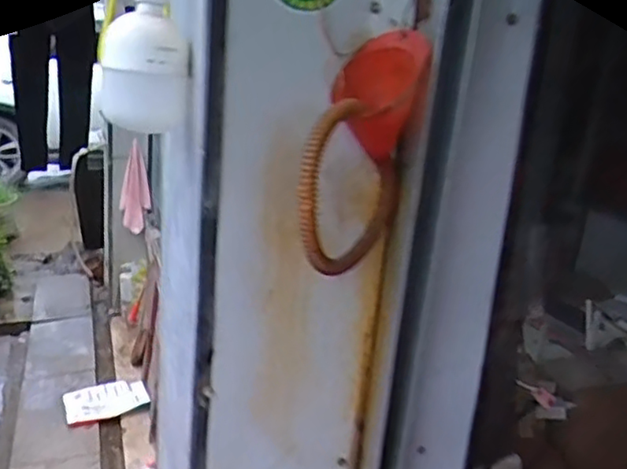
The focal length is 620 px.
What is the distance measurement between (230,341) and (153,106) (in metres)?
0.292

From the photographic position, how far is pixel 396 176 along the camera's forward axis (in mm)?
719

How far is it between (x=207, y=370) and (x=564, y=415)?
0.781 meters

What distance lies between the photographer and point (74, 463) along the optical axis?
6.510ft

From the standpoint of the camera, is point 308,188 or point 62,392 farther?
point 62,392

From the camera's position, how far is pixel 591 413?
46.47 inches

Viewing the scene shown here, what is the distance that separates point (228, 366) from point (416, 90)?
15.14 inches

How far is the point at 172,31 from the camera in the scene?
68.0 cm

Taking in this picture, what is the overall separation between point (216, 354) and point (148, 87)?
0.320 meters

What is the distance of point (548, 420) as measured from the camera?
121.7 centimetres

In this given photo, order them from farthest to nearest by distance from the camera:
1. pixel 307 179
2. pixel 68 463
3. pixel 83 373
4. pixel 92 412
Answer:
pixel 83 373
pixel 92 412
pixel 68 463
pixel 307 179

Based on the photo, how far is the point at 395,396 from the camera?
80.9cm

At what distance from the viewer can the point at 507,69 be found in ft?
2.485

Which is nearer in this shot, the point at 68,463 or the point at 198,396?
the point at 198,396

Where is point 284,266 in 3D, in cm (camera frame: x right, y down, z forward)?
(-3.3, 3.7, 72.0)

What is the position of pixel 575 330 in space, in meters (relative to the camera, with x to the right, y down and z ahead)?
(0.621, 0.229, 1.471)

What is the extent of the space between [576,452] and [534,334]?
300 mm

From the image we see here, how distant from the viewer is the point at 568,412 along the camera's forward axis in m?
1.195

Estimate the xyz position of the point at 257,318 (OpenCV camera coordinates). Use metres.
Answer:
(-0.067, 0.100, 0.736)

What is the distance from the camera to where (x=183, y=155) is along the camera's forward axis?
31.50 inches

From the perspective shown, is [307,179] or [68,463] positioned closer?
[307,179]

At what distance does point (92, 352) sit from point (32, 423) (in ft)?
1.485

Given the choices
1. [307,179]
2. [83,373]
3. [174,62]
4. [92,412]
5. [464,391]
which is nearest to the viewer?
[307,179]
